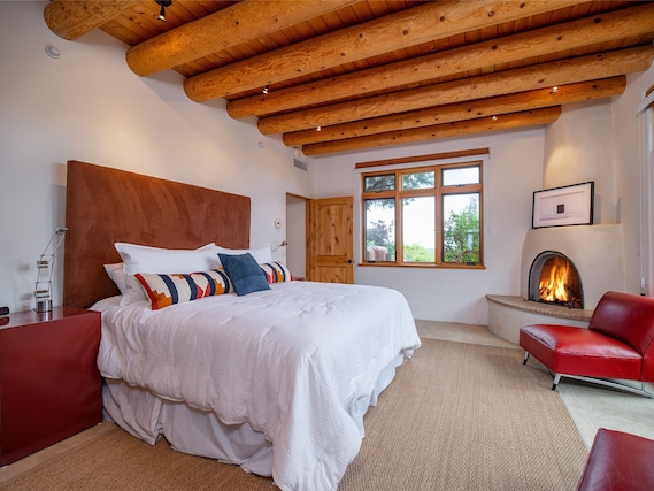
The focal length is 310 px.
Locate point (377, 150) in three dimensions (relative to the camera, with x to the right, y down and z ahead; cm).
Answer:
(88, -165, 530)

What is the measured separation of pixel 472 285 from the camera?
464cm

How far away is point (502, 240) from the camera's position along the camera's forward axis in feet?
14.7

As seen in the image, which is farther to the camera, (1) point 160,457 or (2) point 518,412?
(2) point 518,412

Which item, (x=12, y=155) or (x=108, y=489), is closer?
(x=108, y=489)

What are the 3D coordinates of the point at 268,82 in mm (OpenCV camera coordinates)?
(-570, -1595, 3007)

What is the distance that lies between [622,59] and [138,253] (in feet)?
14.8

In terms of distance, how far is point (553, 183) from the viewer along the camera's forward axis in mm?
3990

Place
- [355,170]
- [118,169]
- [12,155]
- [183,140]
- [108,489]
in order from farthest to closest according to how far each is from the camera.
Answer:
[355,170], [183,140], [118,169], [12,155], [108,489]

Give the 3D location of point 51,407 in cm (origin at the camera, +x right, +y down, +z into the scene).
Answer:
(-165, 97, 187)

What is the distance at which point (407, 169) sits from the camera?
5134 millimetres

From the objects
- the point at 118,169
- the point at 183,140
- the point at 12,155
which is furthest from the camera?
the point at 183,140

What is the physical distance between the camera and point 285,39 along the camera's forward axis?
281cm

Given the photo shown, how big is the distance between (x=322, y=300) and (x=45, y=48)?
2.78 metres

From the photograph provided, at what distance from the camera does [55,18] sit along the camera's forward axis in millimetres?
2239

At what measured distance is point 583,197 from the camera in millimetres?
3568

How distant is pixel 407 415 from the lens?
84.9 inches

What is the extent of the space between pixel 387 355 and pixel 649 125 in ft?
10.5

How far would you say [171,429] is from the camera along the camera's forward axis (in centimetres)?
186

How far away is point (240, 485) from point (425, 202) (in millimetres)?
4476

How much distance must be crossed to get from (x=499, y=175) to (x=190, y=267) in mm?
4337

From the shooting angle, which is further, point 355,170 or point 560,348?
point 355,170

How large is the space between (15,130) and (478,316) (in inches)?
213
